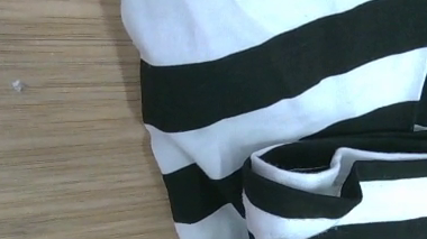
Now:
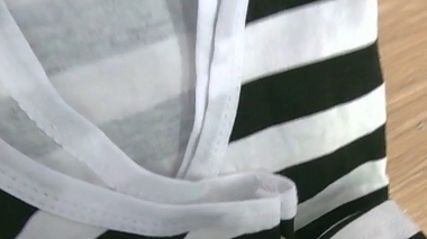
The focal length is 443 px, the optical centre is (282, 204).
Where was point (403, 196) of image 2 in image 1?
out of view
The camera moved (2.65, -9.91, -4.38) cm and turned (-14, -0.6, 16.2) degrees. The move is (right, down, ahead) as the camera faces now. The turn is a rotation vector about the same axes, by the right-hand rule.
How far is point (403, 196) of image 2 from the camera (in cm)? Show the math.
In image 1: out of view, so can't triangulate
Depth ≈ 24.2 cm
